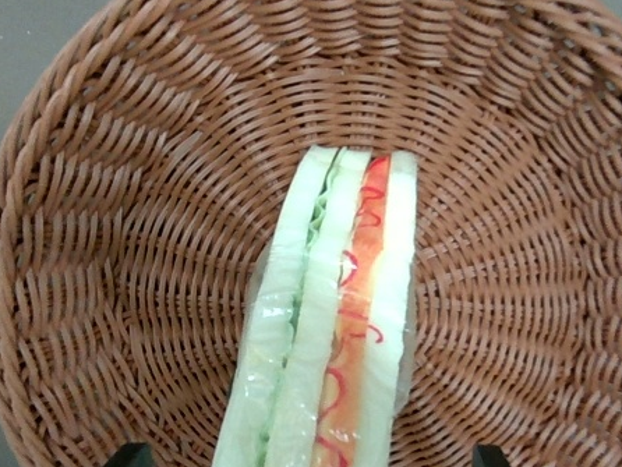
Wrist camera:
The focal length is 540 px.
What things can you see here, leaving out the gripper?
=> a wicker basket and a wrapped sandwich
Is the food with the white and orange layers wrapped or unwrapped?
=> wrapped in clear plastic
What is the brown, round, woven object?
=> a wicker basket
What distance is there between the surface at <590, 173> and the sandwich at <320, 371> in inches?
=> 6.0 inches
